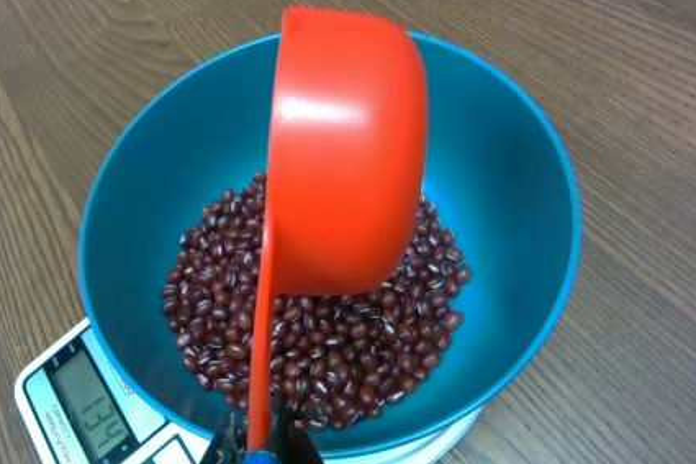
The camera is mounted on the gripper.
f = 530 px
1. Which is at a greater distance from the camera, the red plastic scoop at (349,107) or the display at (94,415)?
The display
2. How wide does the display at (94,415) measure?
Approx. 0.9 inches
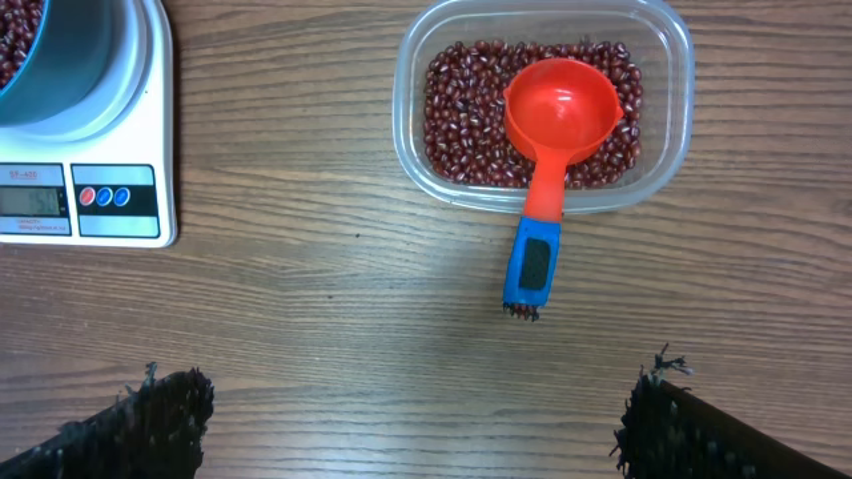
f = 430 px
3. Which is at a greater distance from the camera, the scale at (87,188) or the orange-red scoop at (563,111)?
The scale
4. How wide does the blue handle at (525,290) measure?
Approx. 0.9 inches
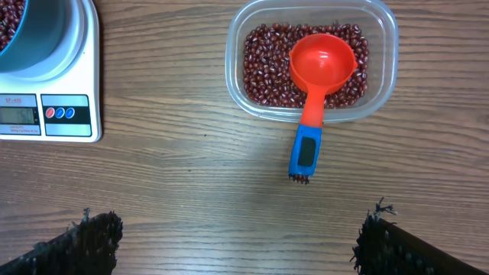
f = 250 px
5. Which is at a greater distance from the camera, the blue handle at (304,155) or the scale at (50,98)?
The scale
